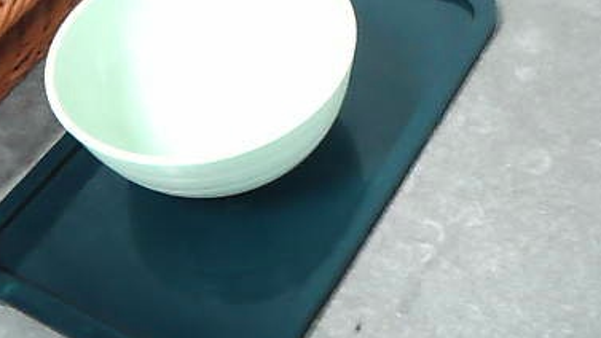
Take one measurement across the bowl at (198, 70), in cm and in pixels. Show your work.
True size: about 12.5 cm
Opposite edges: (55, 37), (345, 95)
Size in the image = sqrt((345 - 55)^2 + (95 - 37)^2) = 296 px
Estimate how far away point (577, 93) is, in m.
0.35
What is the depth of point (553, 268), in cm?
30.5
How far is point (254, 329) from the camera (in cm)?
30.0
